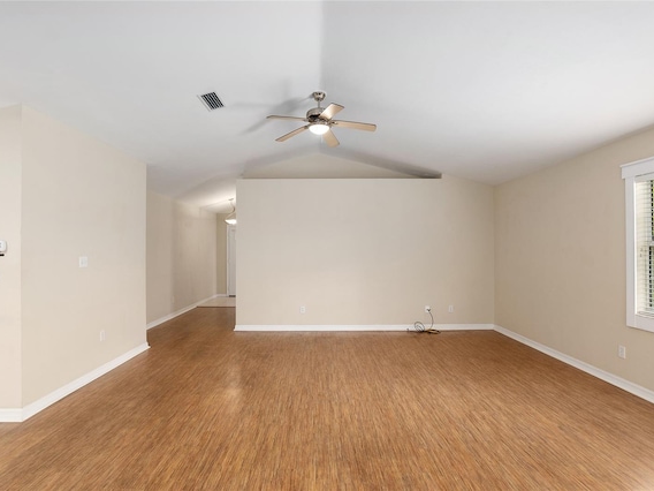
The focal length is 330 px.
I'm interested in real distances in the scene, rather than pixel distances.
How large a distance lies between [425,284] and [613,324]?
263cm

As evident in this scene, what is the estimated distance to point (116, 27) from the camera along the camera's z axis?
206cm

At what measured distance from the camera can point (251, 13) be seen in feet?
7.04

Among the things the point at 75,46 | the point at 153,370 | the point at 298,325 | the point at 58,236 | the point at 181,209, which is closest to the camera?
the point at 75,46

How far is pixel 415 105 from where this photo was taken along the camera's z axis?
3.49m

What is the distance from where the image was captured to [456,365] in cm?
401

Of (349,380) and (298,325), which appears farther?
(298,325)

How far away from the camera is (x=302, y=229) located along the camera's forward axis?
573 cm

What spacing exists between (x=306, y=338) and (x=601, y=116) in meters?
4.40

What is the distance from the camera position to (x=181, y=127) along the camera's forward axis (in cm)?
367

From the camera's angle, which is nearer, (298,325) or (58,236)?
(58,236)

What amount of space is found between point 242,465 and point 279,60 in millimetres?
3048

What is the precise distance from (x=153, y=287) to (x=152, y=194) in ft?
5.62

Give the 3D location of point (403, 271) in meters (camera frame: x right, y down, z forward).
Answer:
(1.33, 0.46, 5.78)

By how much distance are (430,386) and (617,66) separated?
3043mm

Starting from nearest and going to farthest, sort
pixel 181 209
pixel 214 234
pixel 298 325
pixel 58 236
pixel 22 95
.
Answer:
pixel 22 95, pixel 58 236, pixel 298 325, pixel 181 209, pixel 214 234

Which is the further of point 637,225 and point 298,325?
point 298,325

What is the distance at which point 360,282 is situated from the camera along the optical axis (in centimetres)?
575

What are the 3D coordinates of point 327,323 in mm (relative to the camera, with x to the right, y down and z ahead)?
(0, 1352, 5693)

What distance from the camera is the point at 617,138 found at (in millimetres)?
3390

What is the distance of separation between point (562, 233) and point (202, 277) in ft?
24.6

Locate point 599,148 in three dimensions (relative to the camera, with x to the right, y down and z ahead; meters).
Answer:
(2.96, -1.06, 3.66)

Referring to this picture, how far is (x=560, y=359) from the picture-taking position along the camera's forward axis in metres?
4.18
